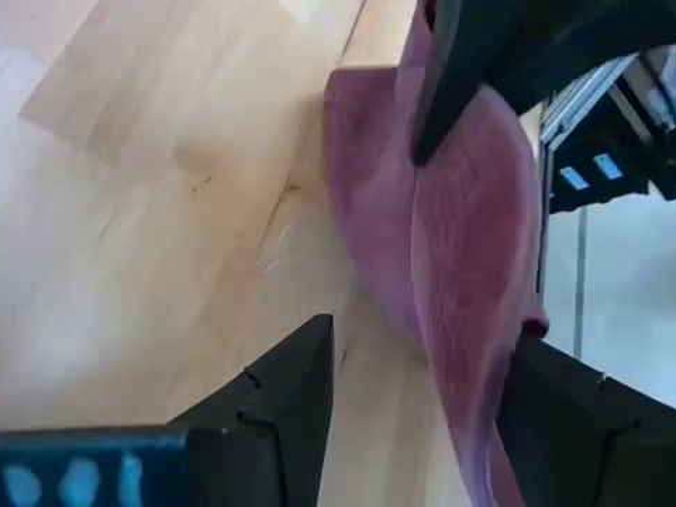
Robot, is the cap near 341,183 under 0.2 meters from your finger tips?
yep
